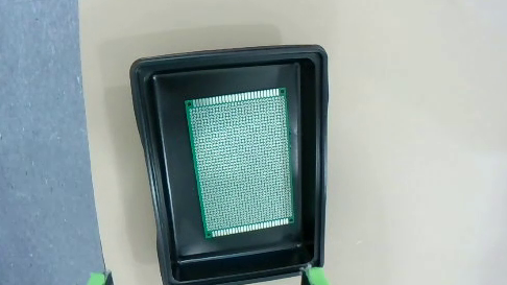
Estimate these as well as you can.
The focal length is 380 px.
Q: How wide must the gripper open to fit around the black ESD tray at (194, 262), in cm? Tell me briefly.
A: Looks like 13 cm.
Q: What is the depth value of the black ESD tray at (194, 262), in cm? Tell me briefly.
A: The camera is 32 cm from the black ESD tray at (194, 262).
